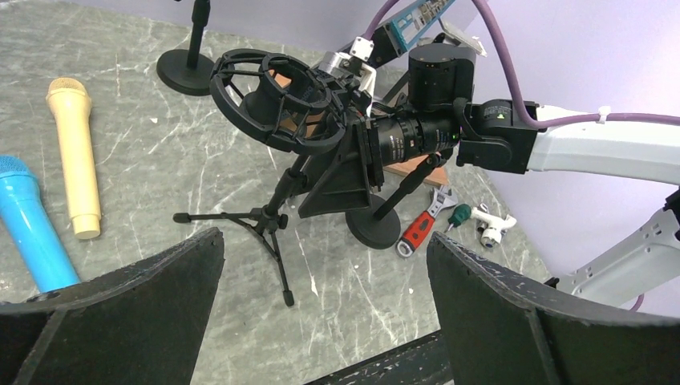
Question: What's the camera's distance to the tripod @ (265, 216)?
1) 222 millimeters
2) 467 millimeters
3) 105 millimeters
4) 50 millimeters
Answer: 2

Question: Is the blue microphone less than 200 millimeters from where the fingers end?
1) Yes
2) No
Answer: 2

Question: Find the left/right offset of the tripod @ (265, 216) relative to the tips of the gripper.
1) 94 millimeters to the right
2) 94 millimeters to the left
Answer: 2

